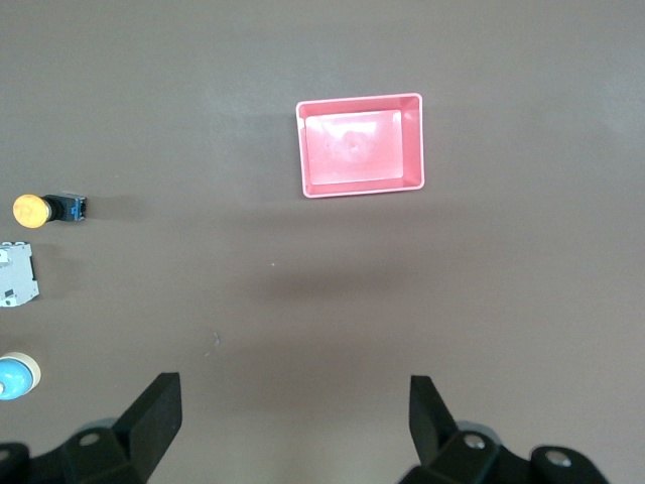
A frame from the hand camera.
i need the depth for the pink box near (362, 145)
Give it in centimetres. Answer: 51.8 cm
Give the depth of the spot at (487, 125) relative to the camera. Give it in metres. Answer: 0.521 m
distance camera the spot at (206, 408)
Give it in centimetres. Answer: 59.1 cm
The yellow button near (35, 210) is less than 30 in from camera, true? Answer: yes
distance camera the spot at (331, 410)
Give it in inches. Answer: 23.6 in
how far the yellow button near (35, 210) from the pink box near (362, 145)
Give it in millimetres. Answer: 398 mm
